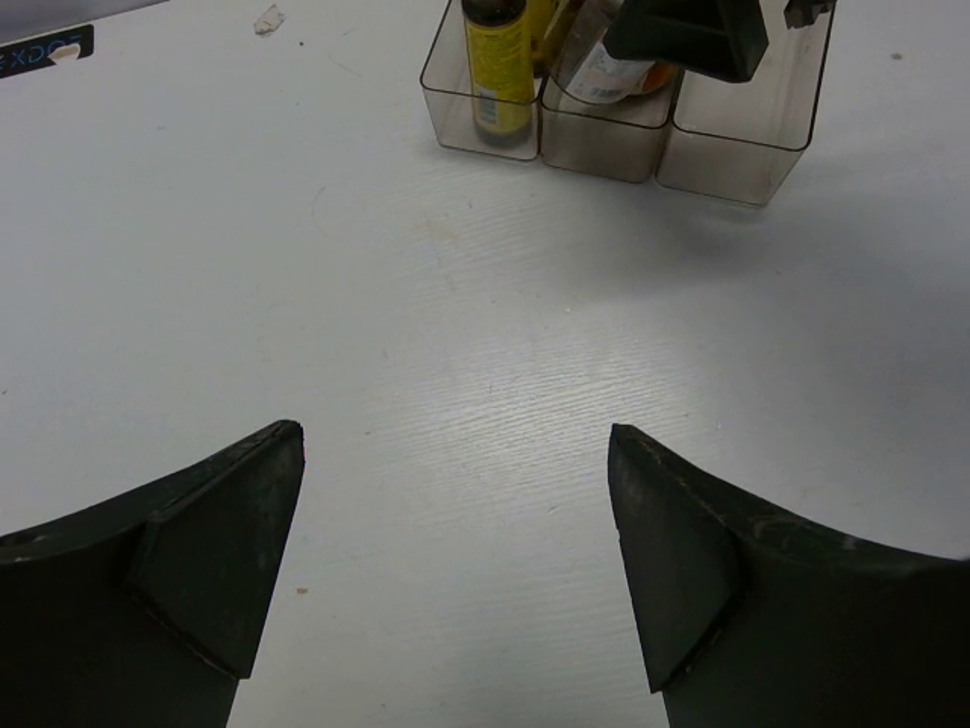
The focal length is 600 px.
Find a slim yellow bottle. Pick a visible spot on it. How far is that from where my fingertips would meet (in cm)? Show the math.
Where the fingertips would meet: pixel (452, 437), depth ≈ 14.9 cm
Slim yellow bottle: pixel (496, 23), depth ≈ 32.4 cm
Forward = object depth − fingertip depth = 32.4 − 14.9 = 17.5 cm
Right of the fingertips ≈ 1.8 cm
Down from the fingertips ≈ -20.7 cm
Straight-line distance = √(forward² + right² + down²) = √(17.5² + 1.8² + (-20.7)²) = 27.2 cm
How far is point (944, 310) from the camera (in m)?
0.36
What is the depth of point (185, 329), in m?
0.41
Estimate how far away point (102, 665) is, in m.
0.07
